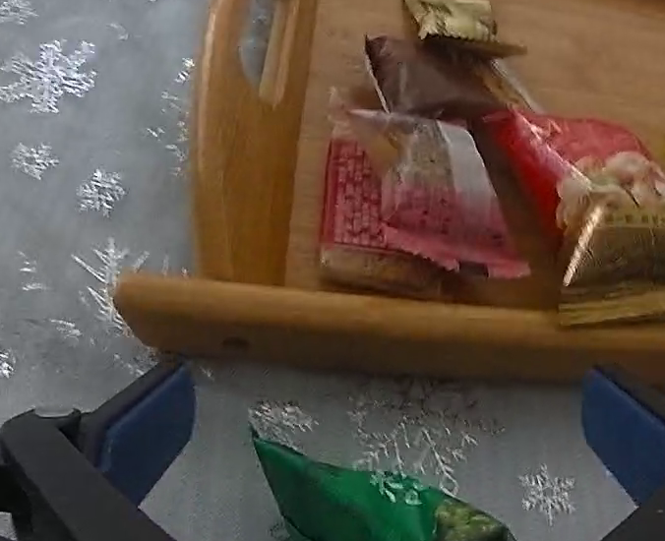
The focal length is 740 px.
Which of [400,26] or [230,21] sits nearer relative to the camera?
[230,21]

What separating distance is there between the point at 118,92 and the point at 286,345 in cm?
12.4

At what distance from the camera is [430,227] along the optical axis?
0.20 metres

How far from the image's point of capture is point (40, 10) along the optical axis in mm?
277

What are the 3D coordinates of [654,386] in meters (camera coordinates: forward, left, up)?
(0.208, -0.097, -0.037)

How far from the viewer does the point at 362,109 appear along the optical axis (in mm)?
237

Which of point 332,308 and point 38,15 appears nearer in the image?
point 332,308

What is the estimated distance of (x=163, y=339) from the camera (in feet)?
0.62

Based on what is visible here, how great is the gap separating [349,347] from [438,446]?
0.117 ft

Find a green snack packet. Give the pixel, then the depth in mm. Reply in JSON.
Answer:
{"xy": [389, 519], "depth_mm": 136}

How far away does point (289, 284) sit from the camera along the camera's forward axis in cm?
21.2

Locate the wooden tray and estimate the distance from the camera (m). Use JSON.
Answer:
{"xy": [595, 332], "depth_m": 0.190}

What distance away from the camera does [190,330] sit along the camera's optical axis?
18.6 centimetres

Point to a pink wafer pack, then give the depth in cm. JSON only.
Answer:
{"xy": [408, 205], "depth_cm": 19.5}

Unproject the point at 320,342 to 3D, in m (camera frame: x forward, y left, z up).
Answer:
(0.189, 0.003, -0.019)

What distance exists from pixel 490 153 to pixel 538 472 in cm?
10.6

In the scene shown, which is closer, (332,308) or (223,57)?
(332,308)

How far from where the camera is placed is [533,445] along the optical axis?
195 mm

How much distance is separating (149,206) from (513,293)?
115 mm

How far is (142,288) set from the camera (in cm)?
18.1
